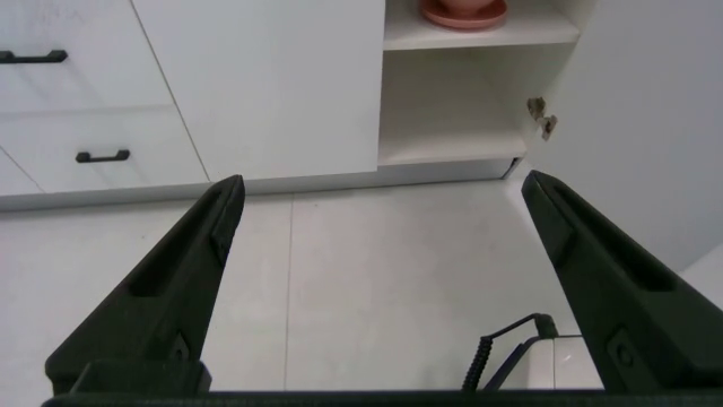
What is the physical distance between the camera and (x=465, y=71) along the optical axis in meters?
1.11

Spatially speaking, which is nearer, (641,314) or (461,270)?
(641,314)

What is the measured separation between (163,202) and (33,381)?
1.436 feet

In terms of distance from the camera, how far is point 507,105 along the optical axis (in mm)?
965

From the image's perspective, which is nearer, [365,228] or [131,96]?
[131,96]

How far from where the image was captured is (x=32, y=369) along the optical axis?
2.243 feet

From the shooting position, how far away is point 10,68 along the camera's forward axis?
613 millimetres

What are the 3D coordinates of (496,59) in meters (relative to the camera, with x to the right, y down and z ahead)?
(0.357, -0.405, 0.982)

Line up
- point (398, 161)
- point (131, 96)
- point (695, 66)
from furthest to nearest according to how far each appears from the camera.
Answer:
point (398, 161) > point (131, 96) > point (695, 66)

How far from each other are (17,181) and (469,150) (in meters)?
1.02

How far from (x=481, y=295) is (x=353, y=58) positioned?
54.7 cm

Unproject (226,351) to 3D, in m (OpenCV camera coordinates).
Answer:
(-0.264, 0.271, 0.712)

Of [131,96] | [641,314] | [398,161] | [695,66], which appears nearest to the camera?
[641,314]

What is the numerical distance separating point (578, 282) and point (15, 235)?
1186 millimetres

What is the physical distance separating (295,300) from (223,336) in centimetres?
15.6

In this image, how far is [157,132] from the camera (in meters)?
0.73

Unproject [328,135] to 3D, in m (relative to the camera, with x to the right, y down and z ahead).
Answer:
(-0.073, -0.160, 0.782)

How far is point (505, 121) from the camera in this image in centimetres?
96.5

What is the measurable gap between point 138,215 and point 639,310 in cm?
104.2

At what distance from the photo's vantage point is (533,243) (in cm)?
87.3

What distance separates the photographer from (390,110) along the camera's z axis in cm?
99.8

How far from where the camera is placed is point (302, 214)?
92.6cm

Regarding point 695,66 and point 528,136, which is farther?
point 528,136
